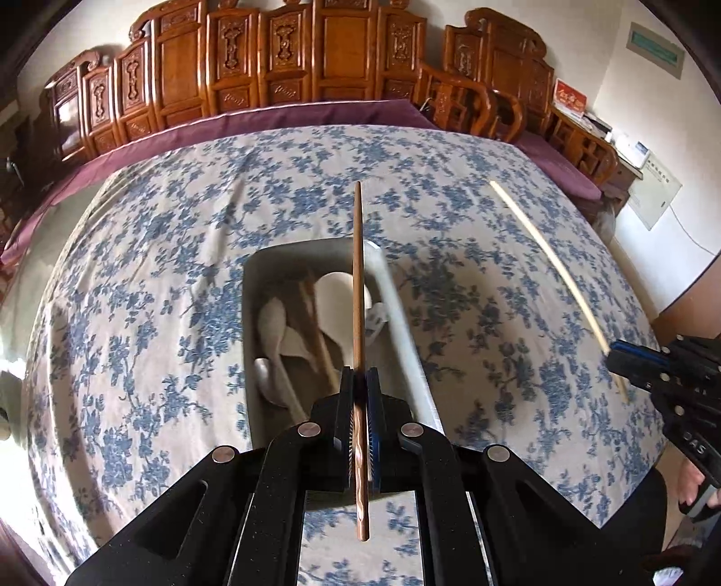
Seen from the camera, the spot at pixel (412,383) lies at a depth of 20.7cm.
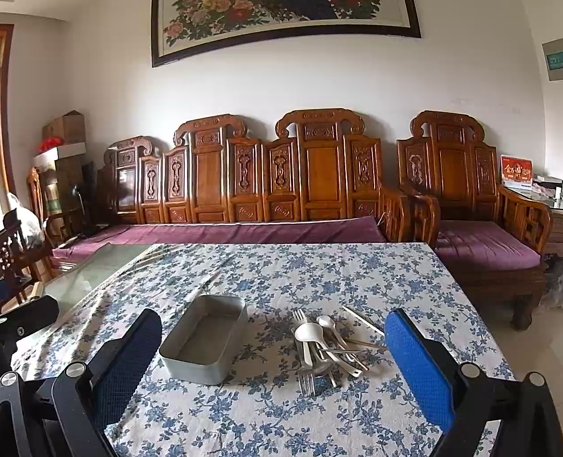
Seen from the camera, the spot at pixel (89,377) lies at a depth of 6.3cm.
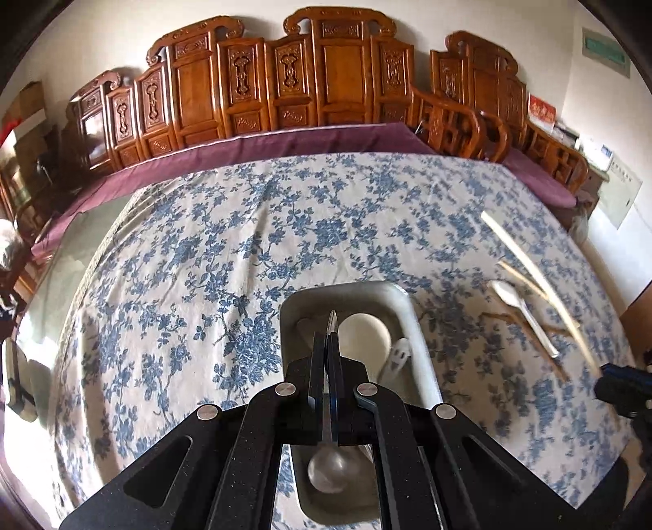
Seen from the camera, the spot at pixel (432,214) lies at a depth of 40.0cm.
